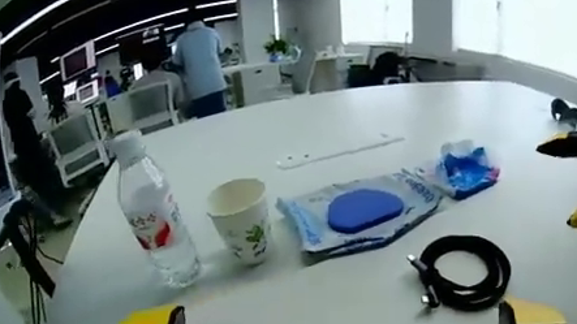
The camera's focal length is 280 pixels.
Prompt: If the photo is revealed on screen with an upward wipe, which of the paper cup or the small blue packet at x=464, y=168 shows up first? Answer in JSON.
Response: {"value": "the paper cup"}

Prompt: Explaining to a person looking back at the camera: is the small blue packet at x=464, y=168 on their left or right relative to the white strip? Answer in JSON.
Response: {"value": "left"}

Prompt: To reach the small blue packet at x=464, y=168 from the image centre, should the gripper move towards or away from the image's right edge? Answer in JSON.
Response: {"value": "towards"}

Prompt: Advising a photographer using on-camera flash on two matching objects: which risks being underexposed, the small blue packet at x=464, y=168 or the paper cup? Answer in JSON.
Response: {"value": "the small blue packet"}

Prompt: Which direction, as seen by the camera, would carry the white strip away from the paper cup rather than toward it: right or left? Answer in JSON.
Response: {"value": "right"}

